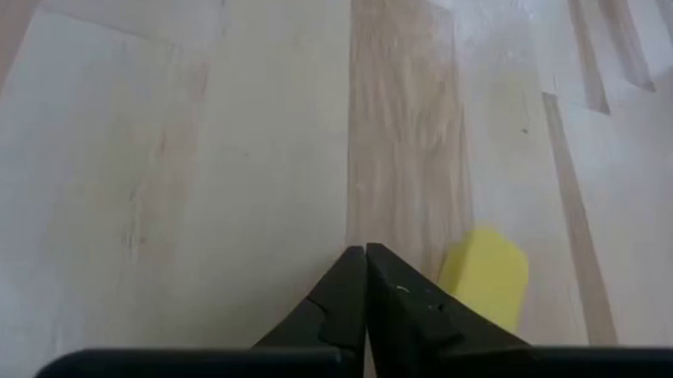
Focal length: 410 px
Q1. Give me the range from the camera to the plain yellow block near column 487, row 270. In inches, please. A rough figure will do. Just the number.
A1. 5

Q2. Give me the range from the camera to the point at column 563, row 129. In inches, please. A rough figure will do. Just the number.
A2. 7

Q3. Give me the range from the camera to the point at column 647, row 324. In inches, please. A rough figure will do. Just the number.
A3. 7

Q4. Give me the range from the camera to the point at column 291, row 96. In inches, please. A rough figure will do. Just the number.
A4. 5

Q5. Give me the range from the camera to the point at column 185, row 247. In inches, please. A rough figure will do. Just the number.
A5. 4

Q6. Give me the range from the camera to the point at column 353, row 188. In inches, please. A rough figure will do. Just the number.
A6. 5

